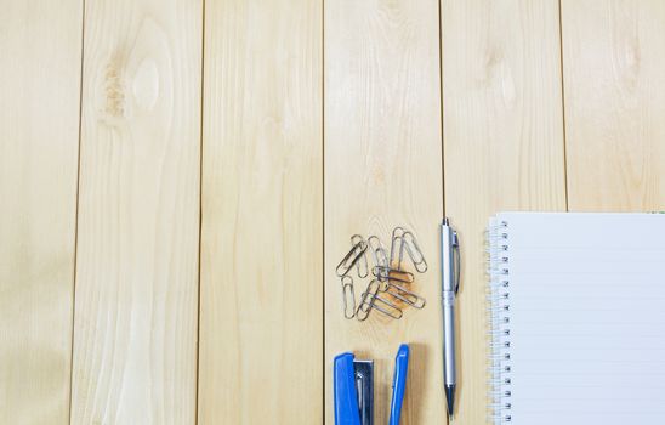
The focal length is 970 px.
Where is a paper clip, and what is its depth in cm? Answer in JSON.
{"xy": [405, 295], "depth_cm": 70.5}
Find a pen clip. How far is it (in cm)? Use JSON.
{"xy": [456, 260], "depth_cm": 70.6}
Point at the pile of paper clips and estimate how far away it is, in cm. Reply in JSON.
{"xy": [382, 275], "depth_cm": 70.6}
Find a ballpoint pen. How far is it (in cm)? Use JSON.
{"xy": [448, 306], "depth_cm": 69.5}
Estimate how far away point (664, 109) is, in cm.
72.7
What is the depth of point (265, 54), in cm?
72.3
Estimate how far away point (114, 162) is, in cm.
71.4
